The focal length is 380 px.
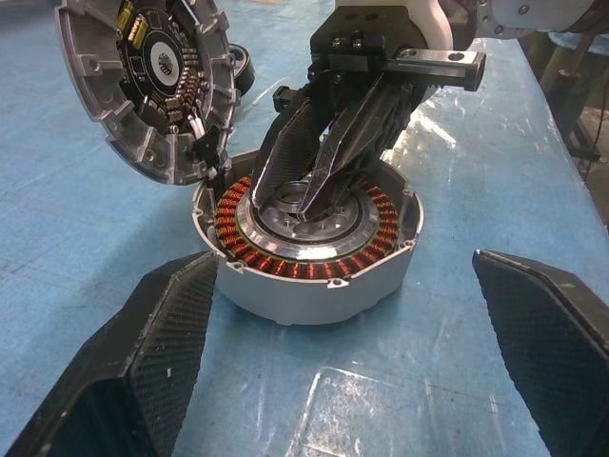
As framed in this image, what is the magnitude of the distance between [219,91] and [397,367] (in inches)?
5.53

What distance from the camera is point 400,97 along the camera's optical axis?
15.8 cm

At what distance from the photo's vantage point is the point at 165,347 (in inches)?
2.74

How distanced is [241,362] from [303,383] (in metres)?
0.024

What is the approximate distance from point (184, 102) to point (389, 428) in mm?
146

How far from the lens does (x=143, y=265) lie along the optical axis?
0.170 metres

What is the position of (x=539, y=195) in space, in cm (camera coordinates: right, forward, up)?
(14.2, 22.7, 2.3)

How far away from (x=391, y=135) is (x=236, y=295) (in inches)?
3.85

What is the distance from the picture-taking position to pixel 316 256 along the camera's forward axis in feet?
0.456

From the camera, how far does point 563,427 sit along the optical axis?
0.068 m

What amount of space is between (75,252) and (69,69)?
0.331ft

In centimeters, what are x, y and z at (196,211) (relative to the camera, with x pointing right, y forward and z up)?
(-4.4, 14.8, 0.8)

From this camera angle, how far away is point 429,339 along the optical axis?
149mm

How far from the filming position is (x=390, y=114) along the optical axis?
157 millimetres

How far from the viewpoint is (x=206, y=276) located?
3.64 inches

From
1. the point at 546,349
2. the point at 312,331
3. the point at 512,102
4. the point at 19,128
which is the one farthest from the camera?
the point at 512,102

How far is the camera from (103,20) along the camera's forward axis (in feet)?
0.361

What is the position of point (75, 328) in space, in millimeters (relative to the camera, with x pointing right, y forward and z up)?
(-91, 145, -38)

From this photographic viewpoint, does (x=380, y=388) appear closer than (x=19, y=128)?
Yes

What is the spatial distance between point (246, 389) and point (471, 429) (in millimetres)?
78

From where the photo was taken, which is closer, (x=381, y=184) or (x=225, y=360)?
(x=225, y=360)

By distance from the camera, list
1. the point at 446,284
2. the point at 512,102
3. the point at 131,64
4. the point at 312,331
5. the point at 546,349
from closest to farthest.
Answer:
the point at 546,349 < the point at 131,64 < the point at 312,331 < the point at 446,284 < the point at 512,102

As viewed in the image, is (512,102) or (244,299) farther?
(512,102)
